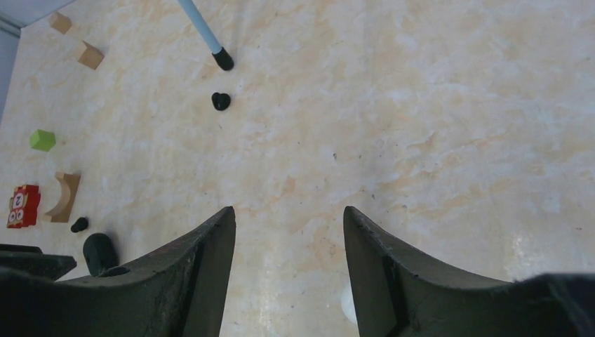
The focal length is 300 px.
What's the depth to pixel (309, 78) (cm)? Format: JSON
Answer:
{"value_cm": 34.0}
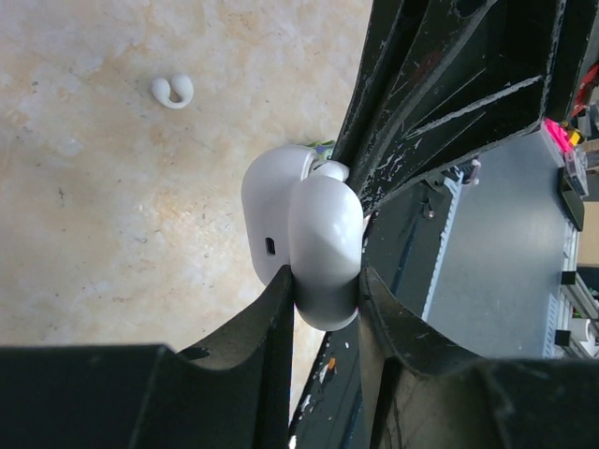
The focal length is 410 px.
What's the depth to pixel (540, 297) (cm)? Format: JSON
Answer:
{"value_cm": 67.9}
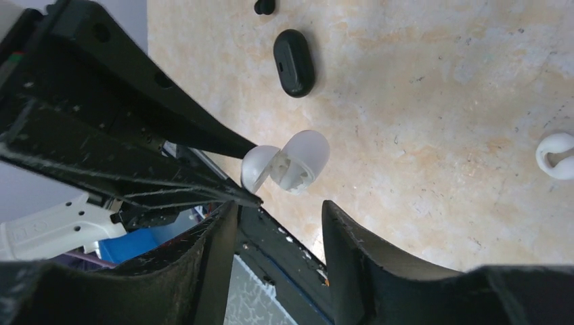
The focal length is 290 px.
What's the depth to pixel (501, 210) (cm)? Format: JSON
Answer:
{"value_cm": 20.7}
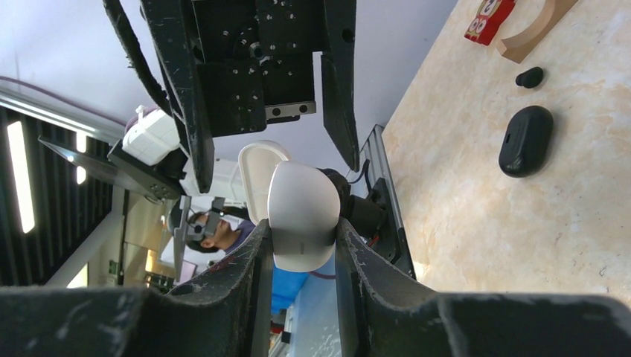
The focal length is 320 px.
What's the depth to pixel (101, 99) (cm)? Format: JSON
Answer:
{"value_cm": 78.9}
